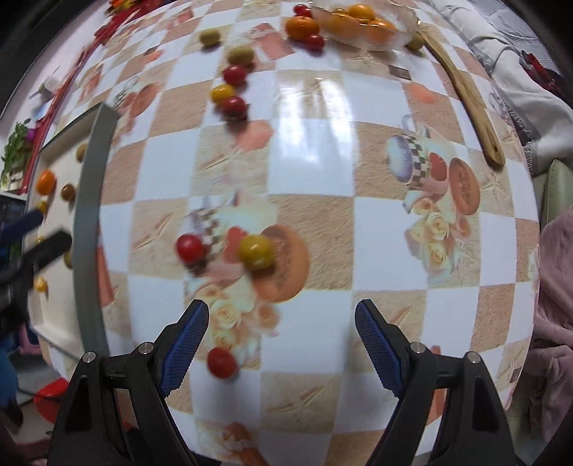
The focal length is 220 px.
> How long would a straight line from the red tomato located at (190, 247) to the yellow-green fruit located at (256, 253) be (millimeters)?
Looks like 48 mm.
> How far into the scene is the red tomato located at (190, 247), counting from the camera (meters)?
0.143 m, roughly.
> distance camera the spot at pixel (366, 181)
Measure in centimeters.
That's 14.8 cm.
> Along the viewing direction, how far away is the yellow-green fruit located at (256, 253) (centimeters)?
Roughly 13.5 cm.
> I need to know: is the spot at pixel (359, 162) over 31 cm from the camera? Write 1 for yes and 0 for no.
0
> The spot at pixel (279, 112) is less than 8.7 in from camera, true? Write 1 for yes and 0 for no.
1
